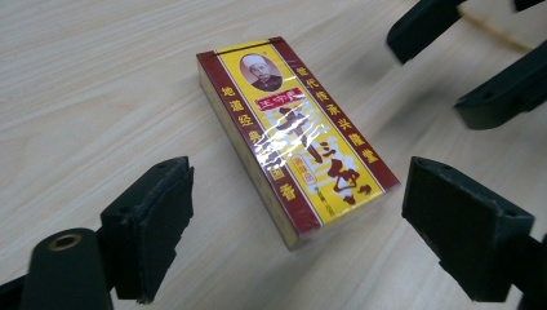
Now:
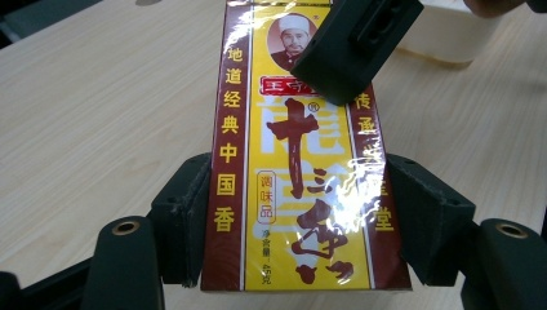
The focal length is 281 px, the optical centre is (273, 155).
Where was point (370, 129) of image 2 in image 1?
moved
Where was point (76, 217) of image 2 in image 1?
[142, 87]
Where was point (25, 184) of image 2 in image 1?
[73, 37]
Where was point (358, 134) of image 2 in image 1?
moved
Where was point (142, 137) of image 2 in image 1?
[214, 27]
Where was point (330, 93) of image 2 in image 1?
moved
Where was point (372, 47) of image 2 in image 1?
moved
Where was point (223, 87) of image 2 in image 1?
moved
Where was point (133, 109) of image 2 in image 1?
out of view
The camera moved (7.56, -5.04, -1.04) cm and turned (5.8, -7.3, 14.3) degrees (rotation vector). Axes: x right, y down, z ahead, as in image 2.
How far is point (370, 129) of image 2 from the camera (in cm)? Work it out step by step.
Same point in image 1: it moved, so can't triangulate
Depth by eye ≈ 8.7 cm
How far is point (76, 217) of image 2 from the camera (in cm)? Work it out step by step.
Same point in image 1: (142, 87)
Lens distortion: small
Corrected for the turn = (142, 87) rotated by (-5.8, 7.3, -14.3) degrees = (176, 147)
Parallax in x = 176 - 76 = 100 px
Pixels from centre = 176 - 273 = -97 px
Depth = (focal length * move right - pixels from centre * move ahead) / parallax = (281 * 7.56 - (-97) * (-1.04)) / 100 = (2124.36 - 100.88) / 100 = 2023.48 / 100 = 20.2 cm
